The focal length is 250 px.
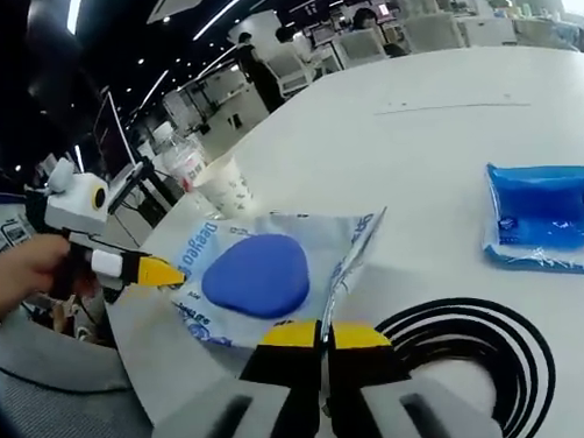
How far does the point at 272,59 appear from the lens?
8.342 feet

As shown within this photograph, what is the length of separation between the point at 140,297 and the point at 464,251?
46.0 cm

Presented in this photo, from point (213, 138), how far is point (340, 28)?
303.0cm

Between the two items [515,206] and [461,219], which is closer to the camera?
[515,206]

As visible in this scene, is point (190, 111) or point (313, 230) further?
point (190, 111)

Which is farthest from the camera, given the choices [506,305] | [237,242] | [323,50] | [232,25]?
[232,25]

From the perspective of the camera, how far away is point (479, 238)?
0.15 m

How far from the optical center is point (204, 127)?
4.73 metres

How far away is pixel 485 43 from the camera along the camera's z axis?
1.46m

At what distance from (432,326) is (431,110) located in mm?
352

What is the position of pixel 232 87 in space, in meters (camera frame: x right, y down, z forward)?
(-1.350, -2.753, 4.606)

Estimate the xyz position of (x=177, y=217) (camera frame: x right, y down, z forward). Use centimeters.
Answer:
(-26.3, -0.3, 51.9)

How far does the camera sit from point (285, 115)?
0.69m

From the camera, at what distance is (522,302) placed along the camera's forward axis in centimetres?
9.8

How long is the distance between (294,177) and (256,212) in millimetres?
79

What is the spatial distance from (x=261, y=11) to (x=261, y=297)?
5930 millimetres

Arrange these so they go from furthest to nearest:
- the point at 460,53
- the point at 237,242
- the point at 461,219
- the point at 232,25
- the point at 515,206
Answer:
the point at 232,25, the point at 460,53, the point at 237,242, the point at 461,219, the point at 515,206

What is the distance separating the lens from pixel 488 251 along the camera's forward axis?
13.2 centimetres

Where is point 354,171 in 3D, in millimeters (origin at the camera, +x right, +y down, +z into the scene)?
(79, -60, 302)

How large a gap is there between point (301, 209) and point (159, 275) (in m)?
0.18

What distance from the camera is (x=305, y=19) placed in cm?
267.0

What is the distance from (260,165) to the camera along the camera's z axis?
47.9cm

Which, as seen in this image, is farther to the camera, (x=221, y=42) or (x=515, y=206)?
(x=221, y=42)
